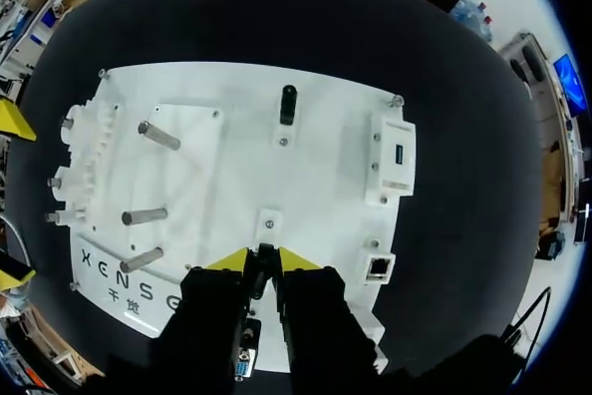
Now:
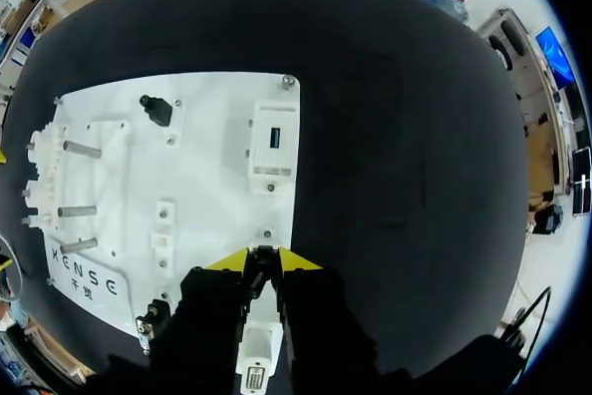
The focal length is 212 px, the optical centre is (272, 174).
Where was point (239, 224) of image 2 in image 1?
[351, 234]
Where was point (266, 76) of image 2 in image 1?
[374, 90]
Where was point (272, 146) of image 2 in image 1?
[397, 162]
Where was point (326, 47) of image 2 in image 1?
[414, 71]
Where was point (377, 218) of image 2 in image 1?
[446, 230]
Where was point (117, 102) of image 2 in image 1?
[198, 85]
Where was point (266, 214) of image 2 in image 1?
[375, 225]
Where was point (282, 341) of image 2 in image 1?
hidden
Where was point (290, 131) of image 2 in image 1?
[410, 149]
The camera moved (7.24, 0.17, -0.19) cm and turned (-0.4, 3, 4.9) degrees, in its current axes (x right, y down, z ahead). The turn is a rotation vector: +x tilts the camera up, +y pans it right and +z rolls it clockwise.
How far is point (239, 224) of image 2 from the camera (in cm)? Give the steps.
Match in image 1: (351, 234)
Lens distortion: small
With the camera's turn undone = (351, 234) rotated by (0.4, -3, -4.9) degrees = (343, 225)
Shift in x = 343 - 239 = 104 px
Pixels from centre = 343 - 272 = 71 px
Depth = (focal length * move right - pixels from centre * move ahead) / shift = (212 * 7.24 - 71 * (-0.19)) / 104 = (1534.88 - (-13.49)) / 104 = 1548.37 / 104 = 14.9 cm
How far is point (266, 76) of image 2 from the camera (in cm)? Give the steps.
Match in image 1: (374, 90)
Lens distortion: too large to triangulate
Depth ≈ 15.0 cm
